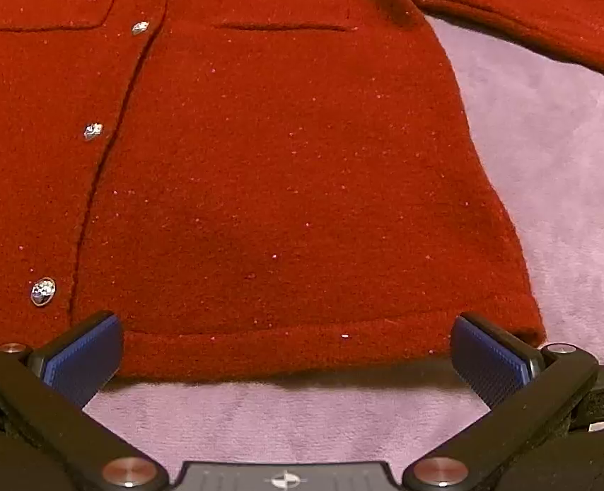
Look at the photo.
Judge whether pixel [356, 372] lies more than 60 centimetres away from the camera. Nope.
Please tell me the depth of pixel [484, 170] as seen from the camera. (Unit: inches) 12.5 inches.
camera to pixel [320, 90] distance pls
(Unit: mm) 341 millimetres.
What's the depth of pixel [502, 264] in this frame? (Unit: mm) 267 millimetres.
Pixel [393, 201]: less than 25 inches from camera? Yep.
